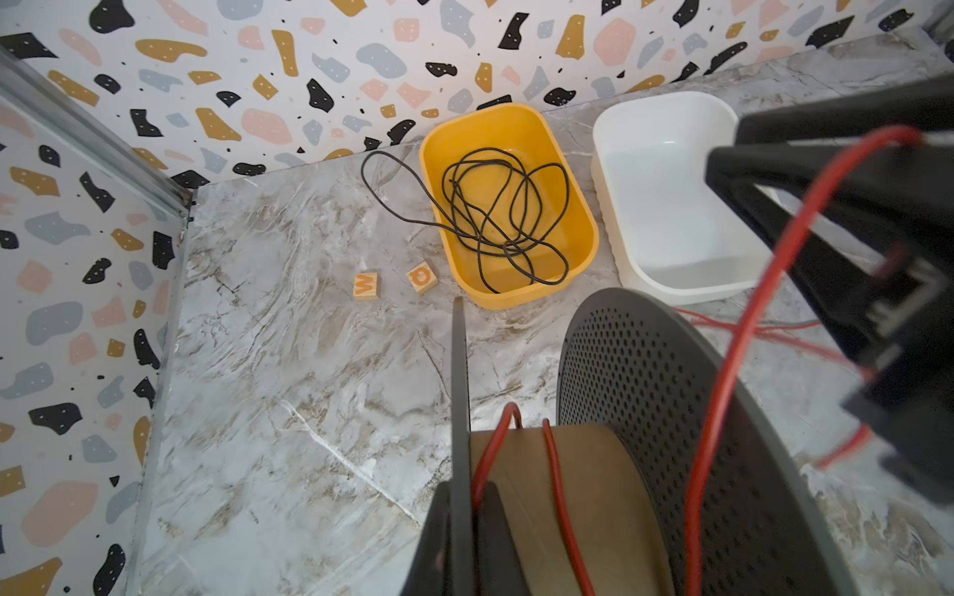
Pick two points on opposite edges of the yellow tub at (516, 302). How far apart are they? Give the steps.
Physical span ≈ 16.4 cm
Edges: (439, 229), (576, 181)
Span in pixels = √((576 - 439)² + (229 - 181)²) = 145 px
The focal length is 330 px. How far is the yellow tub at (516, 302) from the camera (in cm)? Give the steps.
Distance from the camera = focal length × physical span / span in pixels = 330 × 16.4 / 145 = 37.3 cm
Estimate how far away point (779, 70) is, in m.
0.48
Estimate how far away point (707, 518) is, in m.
0.08
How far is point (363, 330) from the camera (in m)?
0.42
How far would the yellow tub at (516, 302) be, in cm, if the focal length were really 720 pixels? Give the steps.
Distance from the camera = focal length × physical span / span in pixels = 720 × 16.4 / 145 = 81.4 cm
